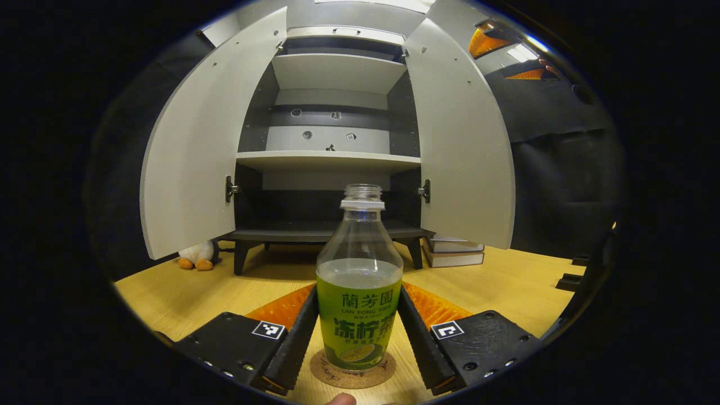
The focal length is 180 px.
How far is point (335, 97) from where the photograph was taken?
59.6 cm

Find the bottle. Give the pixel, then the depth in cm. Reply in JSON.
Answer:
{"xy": [359, 292], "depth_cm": 9.0}

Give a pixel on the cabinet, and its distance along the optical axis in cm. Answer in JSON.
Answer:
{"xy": [331, 160], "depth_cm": 39.7}

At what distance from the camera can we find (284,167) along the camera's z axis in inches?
17.59

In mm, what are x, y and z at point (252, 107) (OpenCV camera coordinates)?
(-285, -293, 348)

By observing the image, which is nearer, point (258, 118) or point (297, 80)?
point (258, 118)

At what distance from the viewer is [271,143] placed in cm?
57.0

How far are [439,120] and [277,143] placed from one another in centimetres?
53.8

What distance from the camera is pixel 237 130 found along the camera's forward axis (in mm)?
286

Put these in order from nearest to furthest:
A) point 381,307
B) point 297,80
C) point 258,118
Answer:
point 381,307 → point 258,118 → point 297,80

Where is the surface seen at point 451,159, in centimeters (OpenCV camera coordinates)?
(17.9, -10.0, 30.9)

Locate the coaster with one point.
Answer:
(353, 376)

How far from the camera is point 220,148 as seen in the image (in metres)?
0.234

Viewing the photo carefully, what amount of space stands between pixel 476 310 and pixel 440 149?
0.387 metres

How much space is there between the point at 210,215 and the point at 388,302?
0.969 ft

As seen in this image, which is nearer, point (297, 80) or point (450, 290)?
point (450, 290)

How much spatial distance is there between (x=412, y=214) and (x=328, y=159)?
0.269 metres

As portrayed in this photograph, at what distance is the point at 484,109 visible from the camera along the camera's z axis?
20.0cm

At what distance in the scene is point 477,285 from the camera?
0.334 m

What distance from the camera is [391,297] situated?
98 mm
